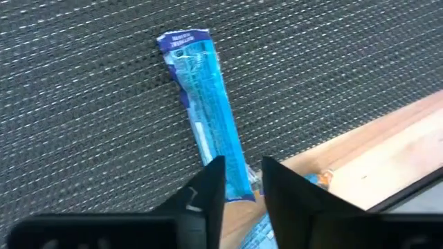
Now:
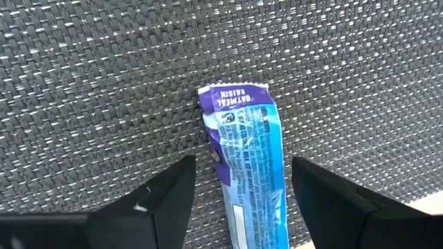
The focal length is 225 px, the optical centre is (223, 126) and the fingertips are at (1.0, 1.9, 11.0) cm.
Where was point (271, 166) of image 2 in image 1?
[213, 84]
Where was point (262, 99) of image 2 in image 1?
[201, 37]
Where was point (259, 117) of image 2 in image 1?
[200, 50]
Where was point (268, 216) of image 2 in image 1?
[219, 124]
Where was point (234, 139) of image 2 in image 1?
[185, 68]
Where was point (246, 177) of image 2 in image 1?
[198, 95]
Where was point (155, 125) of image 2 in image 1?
[131, 69]
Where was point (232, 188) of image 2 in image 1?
[191, 108]
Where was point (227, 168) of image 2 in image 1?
[185, 93]
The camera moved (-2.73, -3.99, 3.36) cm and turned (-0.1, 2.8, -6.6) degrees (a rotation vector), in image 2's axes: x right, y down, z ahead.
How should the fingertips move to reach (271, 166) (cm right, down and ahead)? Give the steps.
In image 1: (213, 84)
Lens distortion: small
With the camera's turn undone = (213, 84) rotated by (0.1, -2.8, 6.6) degrees = (207, 82)
Disparity in y = 82 - 166 = -84 px
Pixels from centre = 82 - 126 = -44 px
Depth = (focal length * move down - pixels from centre * move ahead) / disparity = (225 * (-3.99) - (-44) * 3.36) / (-84) = (-897.75 - (-147.84)) / (-84) = -749.91 / (-84) = 8.9 cm
Right of the camera = (x - centre x) * depth / focal length = (271 - 223) * 8.9 / 225 = 1.9 cm
Down from the camera = (y - centre y) * depth / focal length = (166 - 126) * 8.9 / 225 = 1.6 cm
Offset = (right, down, depth) - fingertips = (1.9, 1.6, 8.9) - (1.0, 1.9, 11.0) = (0.9, -0.3, -2.1) cm
Between the fingers? yes
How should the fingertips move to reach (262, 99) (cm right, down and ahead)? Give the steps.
In image 1: (201, 37)
Lens distortion: small
With the camera's turn undone = (201, 37) rotated by (0.1, -2.8, 6.6) degrees = (200, 34)
Disparity in y = 34 - 99 = -65 px
Pixels from centre = 34 - 126 = -92 px
Depth = (focal length * move down - pixels from centre * move ahead) / disparity = (225 * (-3.99) - (-92) * 3.36) / (-65) = (-897.75 - (-309.12)) / (-65) = -588.63 / (-65) = 9.1 cm
Right of the camera = (x - centre x) * depth / focal length = (262 - 223) * 9.1 / 225 = 1.6 cm
Down from the camera = (y - centre y) * depth / focal length = (99 - 126) * 9.1 / 225 = -1.1 cm
Offset = (right, down, depth) - fingertips = (1.6, -1.1, 9.1) - (1.0, 1.9, 11.0) = (0.6, -3.0, -1.9) cm
Between the fingers? no
